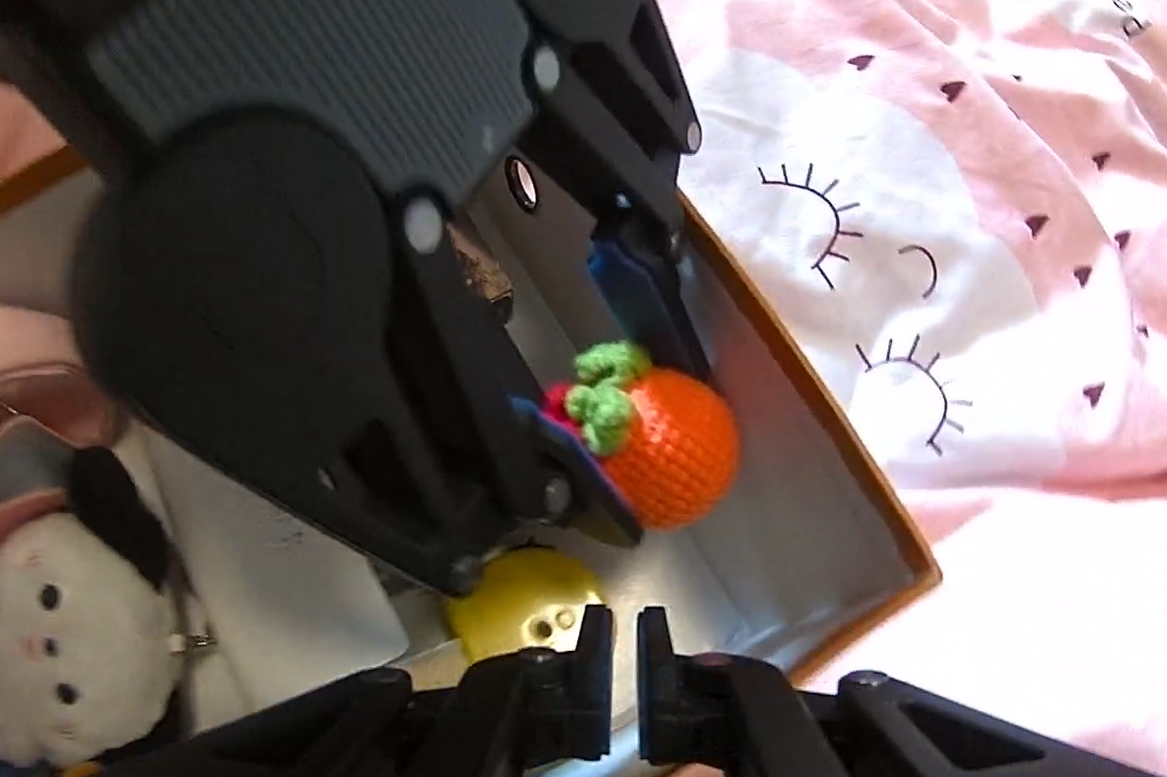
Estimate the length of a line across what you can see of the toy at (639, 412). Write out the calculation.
Physical size ≈ 5.1 cm
Edge pixels: (587, 350), (717, 503)
Size in the image = √((717 − 587)² + (503 − 350)²) = 201 px
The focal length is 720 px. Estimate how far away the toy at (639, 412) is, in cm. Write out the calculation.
Distance from the camera = focal length × physical size ÷ size in the image = 720 × 5.1 ÷ 201 = 18.3 cm
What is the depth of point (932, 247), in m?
0.28
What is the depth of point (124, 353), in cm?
6.3
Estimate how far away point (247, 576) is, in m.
0.19
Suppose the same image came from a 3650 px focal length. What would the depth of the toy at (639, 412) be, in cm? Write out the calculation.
Distance from the camera = focal length × physical size ÷ size in the image = 3650 × 5.1 ÷ 201 = 92.6 cm
